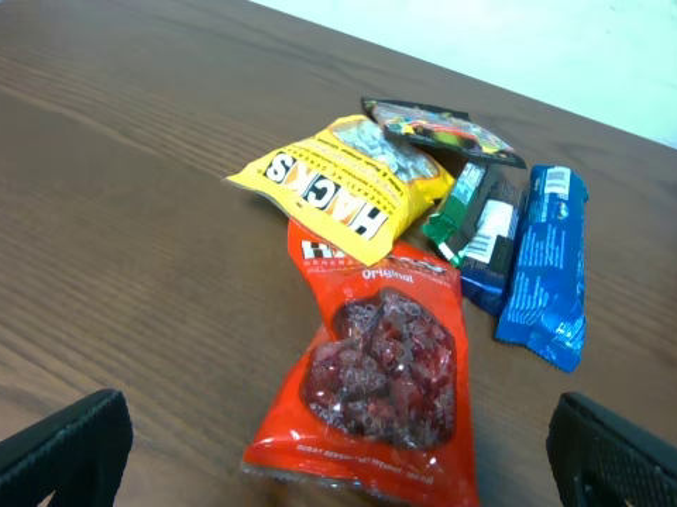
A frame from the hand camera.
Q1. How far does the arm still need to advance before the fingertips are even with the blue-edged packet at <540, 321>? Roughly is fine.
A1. 16 centimeters.

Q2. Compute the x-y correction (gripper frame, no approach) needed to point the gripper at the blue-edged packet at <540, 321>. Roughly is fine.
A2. It's 12 centimeters right and 8 centimeters down in the gripper's frame.

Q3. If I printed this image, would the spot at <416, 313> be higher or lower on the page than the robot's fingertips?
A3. The spot at <416, 313> is higher in the image.

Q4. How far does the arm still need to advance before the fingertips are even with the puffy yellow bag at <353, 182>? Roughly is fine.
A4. 21 centimeters.

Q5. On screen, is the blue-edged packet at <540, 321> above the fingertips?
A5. Yes.

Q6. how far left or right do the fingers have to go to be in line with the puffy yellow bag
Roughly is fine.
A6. Right by 1 centimeter.

